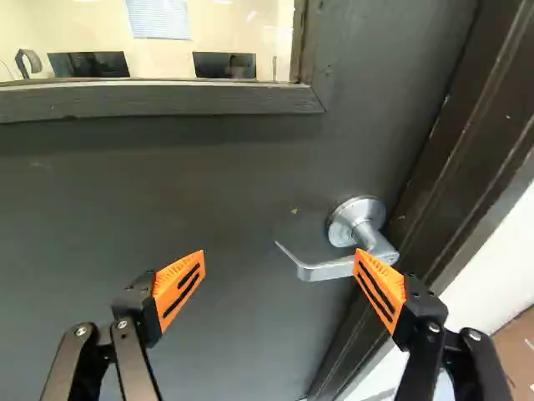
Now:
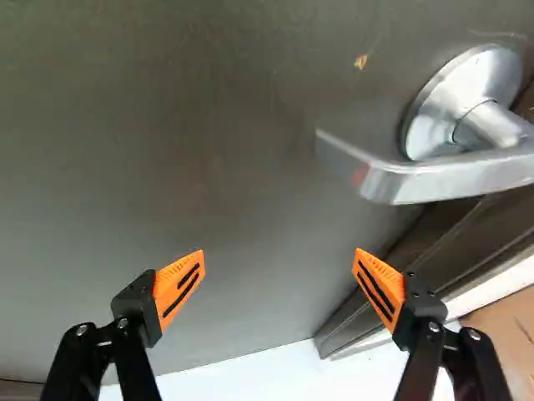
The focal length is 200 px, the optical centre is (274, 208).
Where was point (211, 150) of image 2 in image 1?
[221, 250]
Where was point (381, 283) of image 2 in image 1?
on the gripper
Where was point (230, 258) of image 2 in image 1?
[227, 312]
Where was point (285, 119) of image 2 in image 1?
[260, 234]
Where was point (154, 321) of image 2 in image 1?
on the gripper
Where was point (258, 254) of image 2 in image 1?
[247, 308]
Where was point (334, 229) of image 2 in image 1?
[300, 288]
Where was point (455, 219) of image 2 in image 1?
hidden
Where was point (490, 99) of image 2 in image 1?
[367, 221]
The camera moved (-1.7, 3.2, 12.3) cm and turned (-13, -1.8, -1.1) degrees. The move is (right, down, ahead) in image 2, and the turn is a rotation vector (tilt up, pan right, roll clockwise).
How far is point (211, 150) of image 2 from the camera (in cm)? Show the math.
Match in image 1: (221, 250)
Lens distortion: small
Without the rotation = (221, 250) rotated by (13, 1.8, 1.1) degrees = (228, 203)
Shift in y = 203 - 150 = 53 px
Pixels from centre = 203 - 208 = -5 px
Depth = (focal length * move down - pixels from centre * move ahead) / shift = (200 * 3.2 - (-5) * 12.3) / 53 = (640 - (-61.5)) / 53 = 701.5 / 53 = 13.2 cm
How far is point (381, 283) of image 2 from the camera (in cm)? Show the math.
Match in image 1: it moves with the camera, so can't triangulate
Estimated depth: about 13.7 cm
